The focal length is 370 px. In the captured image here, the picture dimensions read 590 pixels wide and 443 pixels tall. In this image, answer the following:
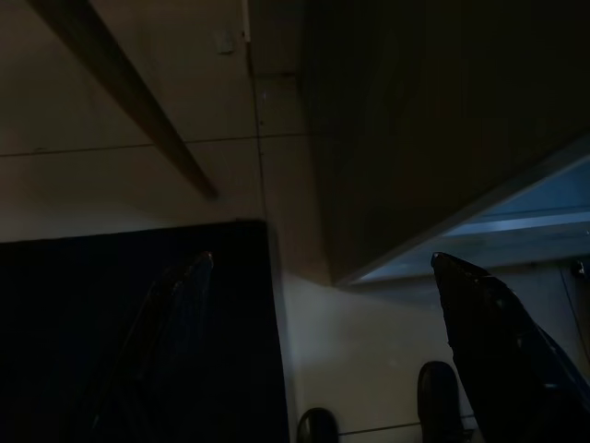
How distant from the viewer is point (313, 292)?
0.668 meters

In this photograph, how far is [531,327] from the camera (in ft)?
0.237

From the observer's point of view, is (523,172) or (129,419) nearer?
(129,419)

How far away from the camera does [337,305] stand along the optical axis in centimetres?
66.5

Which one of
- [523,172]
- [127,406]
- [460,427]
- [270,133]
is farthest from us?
[270,133]

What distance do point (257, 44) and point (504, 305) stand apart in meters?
0.769

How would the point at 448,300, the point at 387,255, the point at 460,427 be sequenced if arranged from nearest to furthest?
1. the point at 448,300
2. the point at 387,255
3. the point at 460,427

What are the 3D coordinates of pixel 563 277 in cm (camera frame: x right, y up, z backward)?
(52.2, -10.8, -70.9)

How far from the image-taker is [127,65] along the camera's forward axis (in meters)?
0.376

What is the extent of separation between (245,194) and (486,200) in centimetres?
55.5

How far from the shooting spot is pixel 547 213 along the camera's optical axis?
1.287 ft

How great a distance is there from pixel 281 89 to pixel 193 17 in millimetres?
276

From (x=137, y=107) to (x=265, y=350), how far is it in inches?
17.15

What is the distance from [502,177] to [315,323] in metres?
0.524

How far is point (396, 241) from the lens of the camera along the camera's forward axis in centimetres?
32.7

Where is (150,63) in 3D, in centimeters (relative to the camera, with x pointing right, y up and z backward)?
(-31.7, 34.8, -80.4)

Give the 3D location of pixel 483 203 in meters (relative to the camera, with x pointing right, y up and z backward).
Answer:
(0.103, 0.010, -0.200)

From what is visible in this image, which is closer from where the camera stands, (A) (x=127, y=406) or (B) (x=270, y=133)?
(A) (x=127, y=406)

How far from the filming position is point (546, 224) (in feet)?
1.280

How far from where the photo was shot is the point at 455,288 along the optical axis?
0.317ft

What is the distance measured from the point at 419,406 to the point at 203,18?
0.914 m

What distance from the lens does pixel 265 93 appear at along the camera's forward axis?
79.3 cm

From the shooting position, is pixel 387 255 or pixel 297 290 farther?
pixel 297 290
